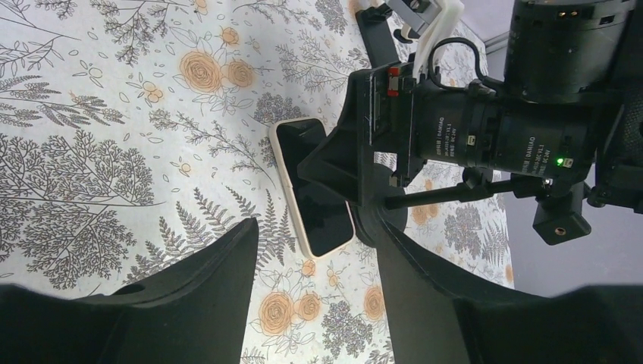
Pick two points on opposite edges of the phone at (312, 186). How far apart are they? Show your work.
Real size ≈ 15.0 cm
Edge pixels: (292, 119), (332, 252)
Size in pixels = √((332 - 292)² + (252 - 119)²) = 139 px
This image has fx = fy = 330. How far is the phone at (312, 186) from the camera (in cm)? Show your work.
Distance from the camera = focal length × real size / size in pixels = 330 × 15.0 / 139 = 35.6 cm
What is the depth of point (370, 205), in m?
0.40
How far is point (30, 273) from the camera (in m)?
0.20
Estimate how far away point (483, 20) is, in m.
0.82
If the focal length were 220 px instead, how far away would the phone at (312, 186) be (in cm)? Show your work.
Distance from the camera = focal length × real size / size in pixels = 220 × 15.0 / 139 = 23.7 cm
